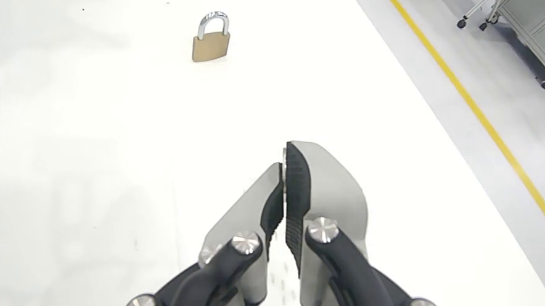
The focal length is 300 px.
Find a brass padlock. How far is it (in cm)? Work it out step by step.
Location: (211, 45)
Edges: (197, 35), (229, 38)
Apparent size = sqrt((229 - 197)^2 + (38 - 35)^2) = 32 px
Real size ≈ 3.8 cm
Depth = focal length * real size / apparent size = 300 * 3.8 / 32 = 35.6 cm
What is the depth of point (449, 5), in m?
2.519
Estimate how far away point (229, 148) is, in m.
0.304
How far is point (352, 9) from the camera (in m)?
0.506
